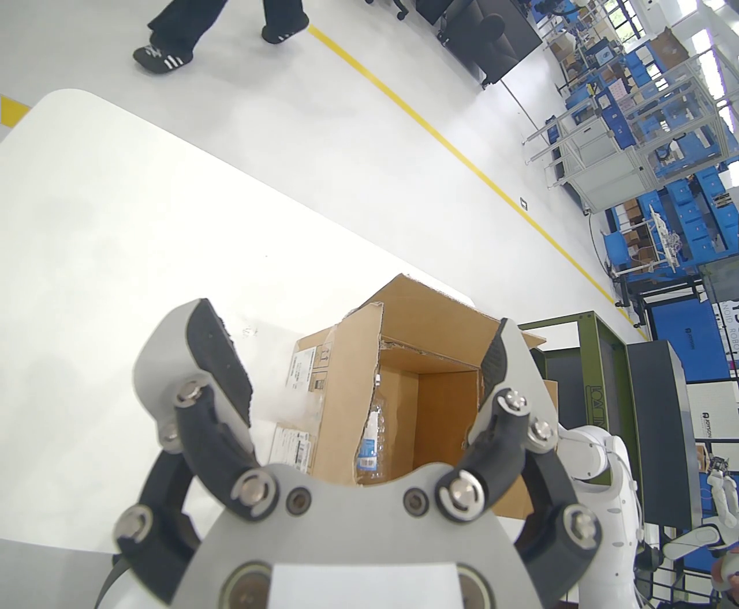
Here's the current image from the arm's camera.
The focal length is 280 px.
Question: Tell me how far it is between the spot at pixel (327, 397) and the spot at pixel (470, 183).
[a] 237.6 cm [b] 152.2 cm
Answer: [a]

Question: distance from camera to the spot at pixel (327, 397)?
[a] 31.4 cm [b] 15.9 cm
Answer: [a]

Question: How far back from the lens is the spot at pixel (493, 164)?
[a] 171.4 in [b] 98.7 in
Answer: [b]

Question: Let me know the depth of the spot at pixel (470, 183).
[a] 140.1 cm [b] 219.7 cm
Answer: [b]

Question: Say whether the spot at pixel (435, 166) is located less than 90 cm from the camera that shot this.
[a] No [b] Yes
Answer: [a]

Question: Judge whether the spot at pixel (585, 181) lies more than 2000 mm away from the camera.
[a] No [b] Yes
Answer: [b]

